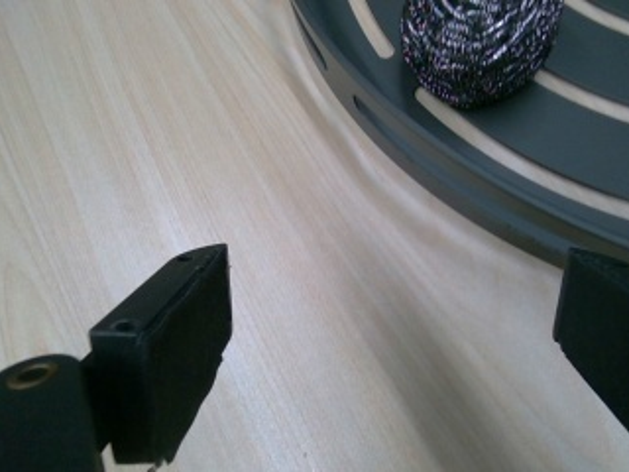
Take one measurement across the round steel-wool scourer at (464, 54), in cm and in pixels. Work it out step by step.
Real size: about 5.4 cm
Edge pixels: (403, 54), (547, 54)
Size in pixels = 547 - 403 = 144 px
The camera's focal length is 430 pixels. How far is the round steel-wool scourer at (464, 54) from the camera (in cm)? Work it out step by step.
Depth = focal length * real size / size in pixels = 430 * 5.4 / 144 = 16.1 cm
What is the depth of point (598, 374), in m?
0.082
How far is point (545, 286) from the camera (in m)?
0.159
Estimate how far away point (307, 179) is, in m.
0.184
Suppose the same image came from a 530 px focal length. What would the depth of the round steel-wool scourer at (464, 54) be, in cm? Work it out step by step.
Depth = focal length * real size / size in pixels = 530 * 5.4 / 144 = 19.9 cm
